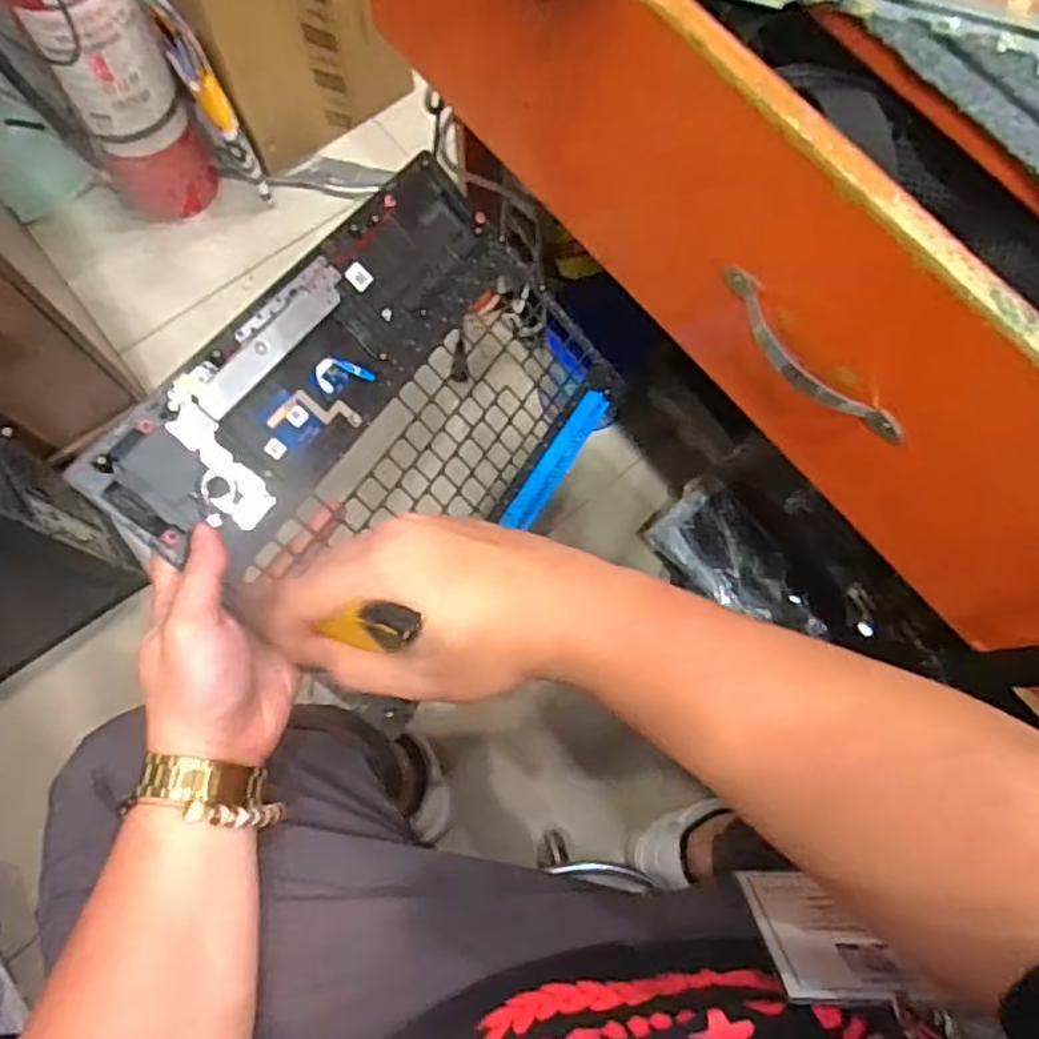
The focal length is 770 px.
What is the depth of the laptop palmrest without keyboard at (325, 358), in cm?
53.8
